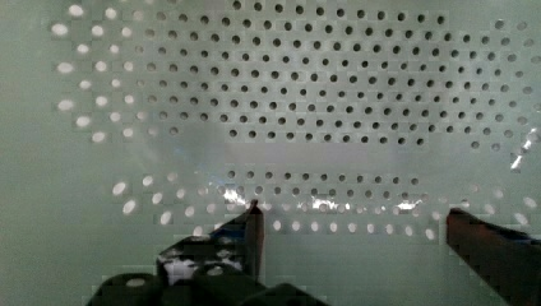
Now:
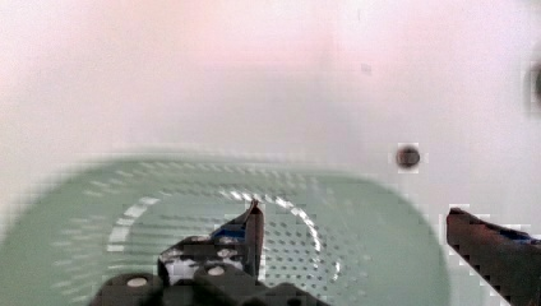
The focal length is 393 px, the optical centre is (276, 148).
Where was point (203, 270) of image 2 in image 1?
on the gripper
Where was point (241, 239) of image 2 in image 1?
on the gripper
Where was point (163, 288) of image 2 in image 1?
on the gripper
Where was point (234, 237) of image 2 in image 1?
on the gripper
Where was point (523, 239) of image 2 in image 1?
on the gripper
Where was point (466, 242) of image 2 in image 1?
on the gripper
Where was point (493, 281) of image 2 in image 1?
on the gripper
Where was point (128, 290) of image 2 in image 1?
on the gripper
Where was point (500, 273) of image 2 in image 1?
on the gripper
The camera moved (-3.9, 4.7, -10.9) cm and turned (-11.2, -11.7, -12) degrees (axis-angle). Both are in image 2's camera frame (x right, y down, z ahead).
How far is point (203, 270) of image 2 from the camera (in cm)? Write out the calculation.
Match in image 1: it moves with the camera, so can't triangulate
Depth by eye ~ 10.4 cm
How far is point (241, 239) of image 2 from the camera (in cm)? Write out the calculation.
Match in image 1: it moves with the camera, so can't triangulate
Depth by eye ~ 12.6 cm
